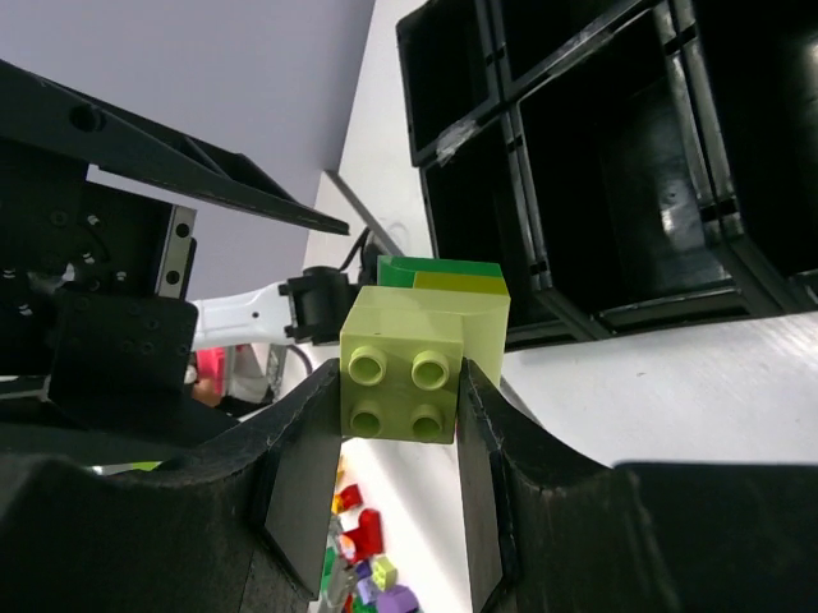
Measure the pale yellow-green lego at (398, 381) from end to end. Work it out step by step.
True size ≈ 3.9 cm
Opposite edges: (394, 438), (405, 306)
Apparent size = sqrt((405 - 394)^2 + (438 - 306)^2) = 132 px
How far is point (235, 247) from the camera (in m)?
0.83
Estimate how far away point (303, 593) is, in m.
0.09
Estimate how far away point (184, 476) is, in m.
0.06
